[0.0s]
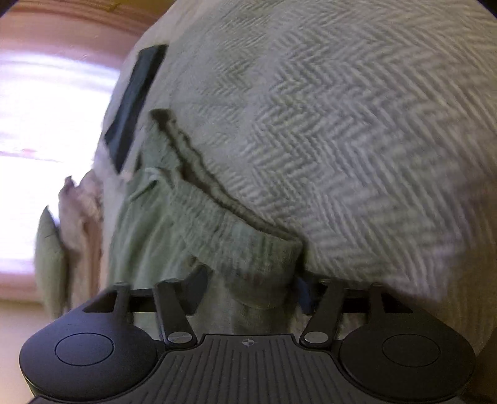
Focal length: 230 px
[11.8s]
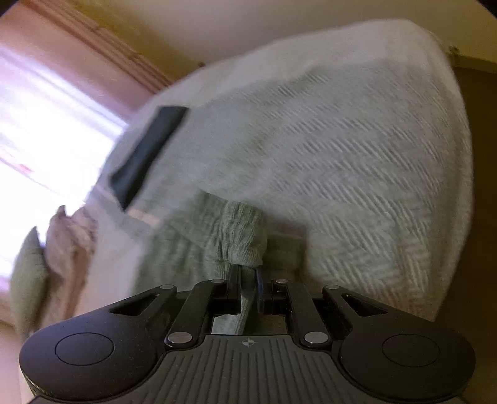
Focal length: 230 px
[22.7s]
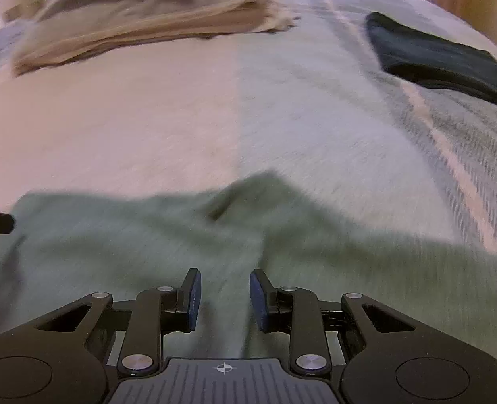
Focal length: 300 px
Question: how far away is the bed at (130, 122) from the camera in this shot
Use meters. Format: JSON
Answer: {"estimate_m": 0.356}

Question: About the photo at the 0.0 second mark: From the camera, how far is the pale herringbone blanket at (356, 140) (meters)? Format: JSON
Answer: {"estimate_m": 0.093}

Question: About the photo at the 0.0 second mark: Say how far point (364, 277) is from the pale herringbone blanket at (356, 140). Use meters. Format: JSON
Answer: {"estimate_m": 0.063}

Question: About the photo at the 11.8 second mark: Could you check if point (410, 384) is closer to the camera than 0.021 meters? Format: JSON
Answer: {"estimate": false}

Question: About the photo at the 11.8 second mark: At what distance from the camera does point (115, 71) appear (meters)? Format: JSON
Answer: {"estimate_m": 1.263}

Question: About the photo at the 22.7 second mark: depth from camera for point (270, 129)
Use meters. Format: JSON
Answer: {"estimate_m": 0.322}

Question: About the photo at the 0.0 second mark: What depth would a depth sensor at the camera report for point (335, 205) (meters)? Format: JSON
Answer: {"estimate_m": 0.102}

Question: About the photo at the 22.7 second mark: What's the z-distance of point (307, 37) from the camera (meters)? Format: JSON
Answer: {"estimate_m": 0.500}

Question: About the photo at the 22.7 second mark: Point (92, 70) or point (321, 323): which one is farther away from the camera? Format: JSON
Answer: {"estimate": "point (92, 70)"}

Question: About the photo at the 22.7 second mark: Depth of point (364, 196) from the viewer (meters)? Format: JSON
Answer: {"estimate_m": 0.250}

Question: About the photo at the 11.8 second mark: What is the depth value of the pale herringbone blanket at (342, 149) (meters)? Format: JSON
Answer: {"estimate_m": 0.201}

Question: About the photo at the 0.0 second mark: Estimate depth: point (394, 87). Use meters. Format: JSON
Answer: {"estimate_m": 0.076}

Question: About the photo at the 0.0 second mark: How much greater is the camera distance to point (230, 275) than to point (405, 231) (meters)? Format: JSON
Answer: {"estimate_m": 0.045}

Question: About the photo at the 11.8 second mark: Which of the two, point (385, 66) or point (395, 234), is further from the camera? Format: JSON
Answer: {"estimate": "point (385, 66)"}

